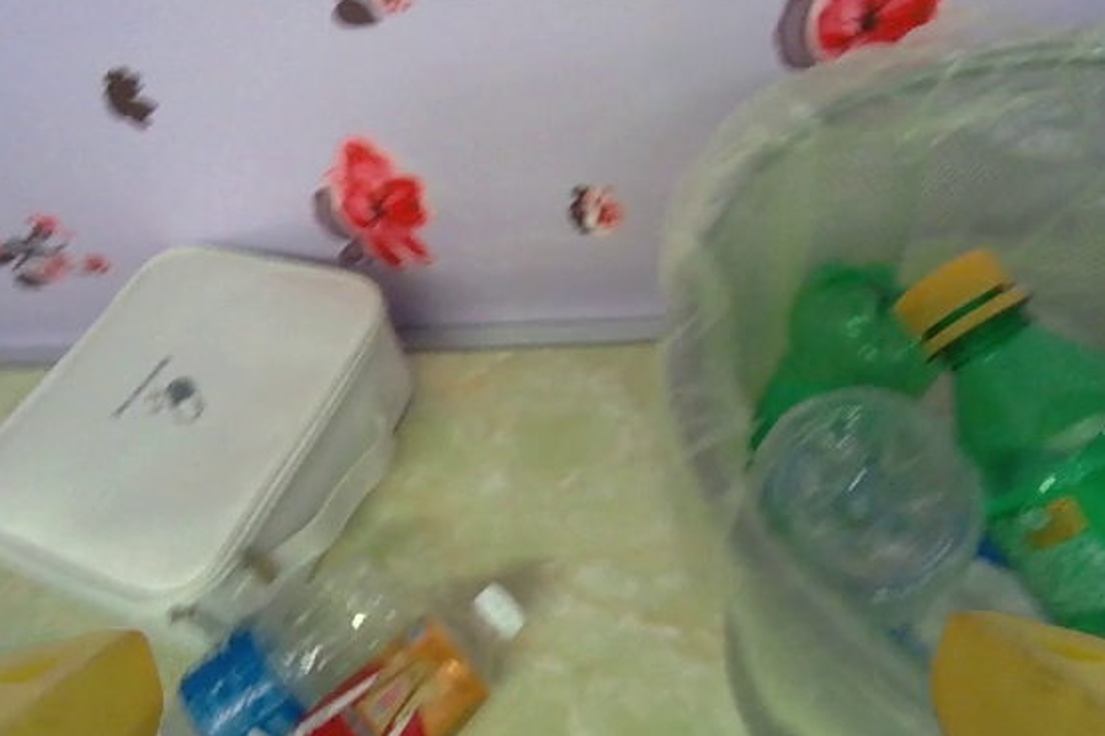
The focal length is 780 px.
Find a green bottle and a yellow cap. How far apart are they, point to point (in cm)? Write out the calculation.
Green bottle: pixel (1056, 415), depth ≈ 19.7 cm
Yellow cap: pixel (976, 274), depth ≈ 22.2 cm
Gap across the image ≈ 3.9 cm
Depth gap = 22.2 − 19.7 = 2.5 cm
Total distance = √(gap across the image² + depth gap²) = √(3.9² + 2.5²) = 4.6 cm
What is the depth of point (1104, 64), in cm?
27.1
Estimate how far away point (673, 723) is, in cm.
42.0
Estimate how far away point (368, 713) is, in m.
0.39
